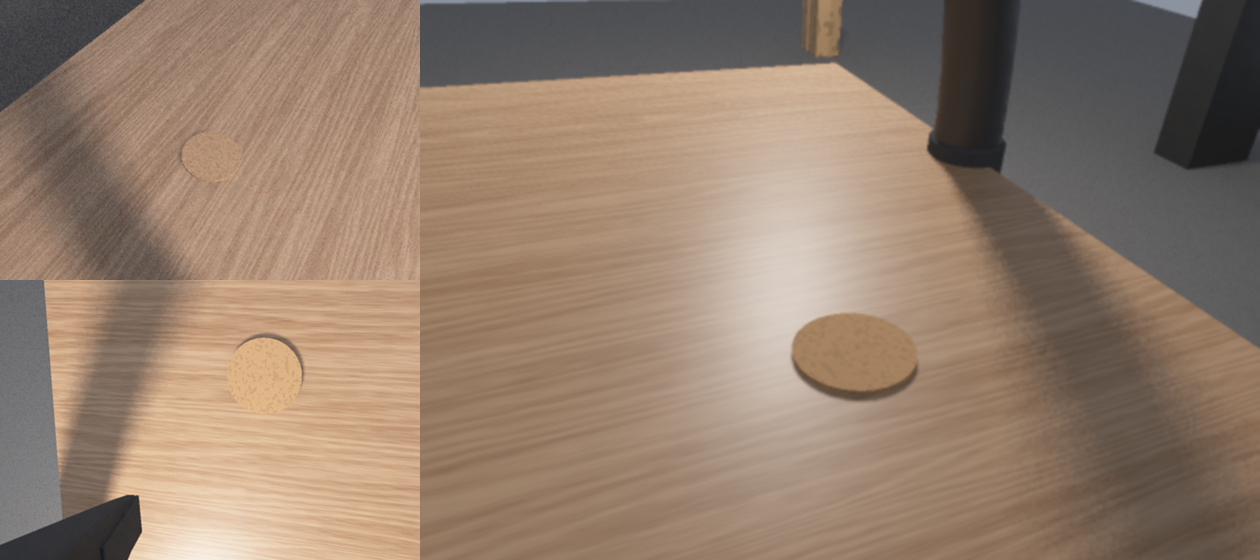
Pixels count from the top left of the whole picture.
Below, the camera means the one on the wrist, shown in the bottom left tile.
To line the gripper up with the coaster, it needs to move 0.5 centimeters left.
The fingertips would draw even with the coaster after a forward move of 27.5 centimeters.
